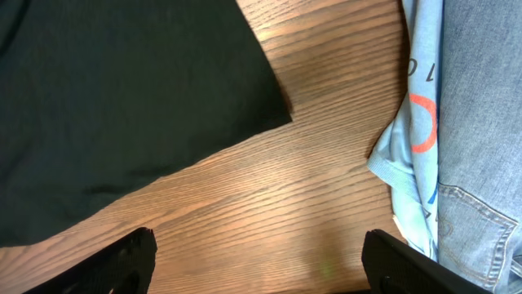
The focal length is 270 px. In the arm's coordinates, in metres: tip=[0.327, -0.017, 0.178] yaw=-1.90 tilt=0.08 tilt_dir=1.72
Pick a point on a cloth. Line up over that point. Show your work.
Cloth: pixel (404, 154)
Going straight down, the gripper lands at: (274, 96)
Gap right in the picture: about 0.127 m
Gap up in the picture: about -0.047 m
Picture right, in the arm's axes = (cos(yaw), sin(yaw)) = (cos(-1.90), sin(-1.90)) = (-0.323, -0.946)
Picture up, in the arm's axes = (-sin(yaw), cos(yaw)) = (0.946, -0.323)
Move = gap right * picture right + gap up * picture up = 0.127 * (-0.323, -0.946) + (-0.047) * (0.946, -0.323) = (-0.085, -0.105) m
Goal = tip + move = (0.327, -0.017) + (-0.085, -0.105) = (0.242, -0.122) m
Distance to move = sqrt((-0.085)^2 + (-0.105)^2) = 0.135 m
Lined up to begin with (within 0.02 m)? 0.135 >= 0.02, so no
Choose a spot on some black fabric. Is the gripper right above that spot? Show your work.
Black fabric: pixel (139, 82)
Going straight down, the gripper lands at: (274, 96)
Gap right in the picture: about -0.138 m
Gap up in the picture: about 0.010 m
Picture right, in the arm's axes = (cos(yaw), sin(yaw)) = (cos(-1.90), sin(-1.90)) = (-0.323, -0.946)
Picture up, in the arm's axes = (-sin(yaw), cos(yaw)) = (0.946, -0.323)
Move = gap right * picture right + gap up * picture up = -0.138 * (-0.323, -0.946) + 0.010 * (0.946, -0.323) = (0.054, 0.127) m
Goal = tip + move = (0.327, -0.017) + (0.054, 0.127) = (0.381, 0.110) m
Distance to move = sqrt(0.054^2 + 0.127^2) = 0.138 m
Lined up (within 0.02 m)? 0.138 >= 0.02, so no
